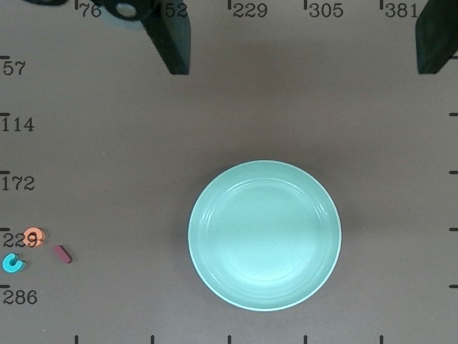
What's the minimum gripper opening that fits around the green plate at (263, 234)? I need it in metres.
0.199 meters.
